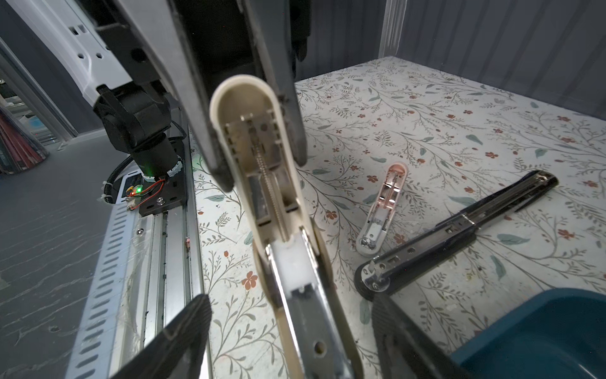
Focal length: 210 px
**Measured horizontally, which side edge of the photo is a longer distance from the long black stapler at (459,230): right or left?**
Left

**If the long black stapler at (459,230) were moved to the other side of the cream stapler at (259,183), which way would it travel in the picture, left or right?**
Left

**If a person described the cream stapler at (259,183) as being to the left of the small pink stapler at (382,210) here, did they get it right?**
Yes

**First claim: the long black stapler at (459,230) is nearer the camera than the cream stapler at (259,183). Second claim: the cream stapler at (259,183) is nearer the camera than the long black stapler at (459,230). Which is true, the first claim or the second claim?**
The second claim

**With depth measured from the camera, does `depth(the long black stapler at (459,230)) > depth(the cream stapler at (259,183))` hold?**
Yes

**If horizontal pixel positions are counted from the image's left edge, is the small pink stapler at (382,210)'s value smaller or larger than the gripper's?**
Larger

